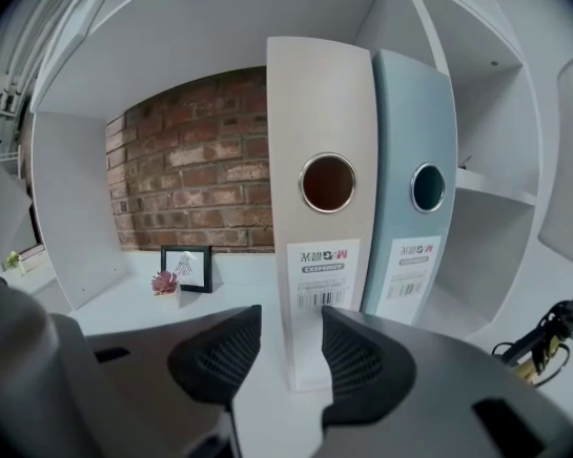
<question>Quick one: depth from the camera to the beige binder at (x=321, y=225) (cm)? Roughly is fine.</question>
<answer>~8 centimeters.</answer>
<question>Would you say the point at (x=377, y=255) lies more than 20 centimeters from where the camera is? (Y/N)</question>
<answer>N.</answer>
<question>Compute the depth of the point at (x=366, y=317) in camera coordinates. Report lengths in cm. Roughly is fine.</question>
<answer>~7 centimeters.</answer>
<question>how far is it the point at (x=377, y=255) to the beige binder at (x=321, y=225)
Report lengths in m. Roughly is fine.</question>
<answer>~0.04 meters.</answer>
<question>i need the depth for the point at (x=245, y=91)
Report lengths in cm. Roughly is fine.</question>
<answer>~32 centimeters.</answer>
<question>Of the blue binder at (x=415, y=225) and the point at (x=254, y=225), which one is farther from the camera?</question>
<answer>The point at (x=254, y=225).</answer>
